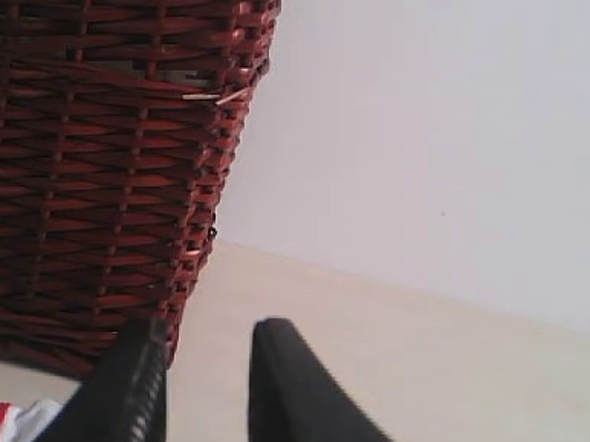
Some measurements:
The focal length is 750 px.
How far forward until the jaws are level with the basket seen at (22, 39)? 31.0 centimetres.
